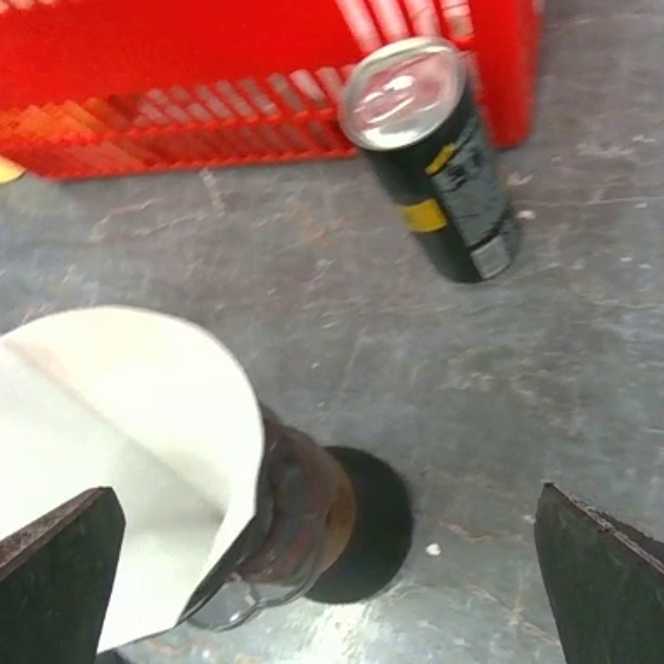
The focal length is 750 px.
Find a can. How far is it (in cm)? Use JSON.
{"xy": [412, 125], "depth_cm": 31.3}
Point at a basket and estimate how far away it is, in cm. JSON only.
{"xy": [97, 87], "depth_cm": 42.6}
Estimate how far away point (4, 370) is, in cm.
24.0
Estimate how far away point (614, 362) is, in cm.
40.3
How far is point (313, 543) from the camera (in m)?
0.308
